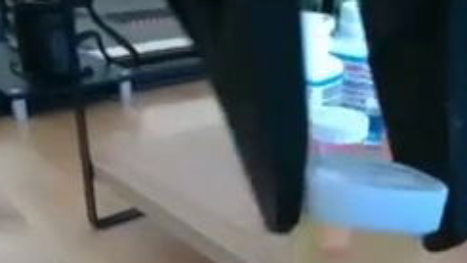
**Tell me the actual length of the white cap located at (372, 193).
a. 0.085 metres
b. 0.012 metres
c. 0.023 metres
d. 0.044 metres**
c. 0.023 metres

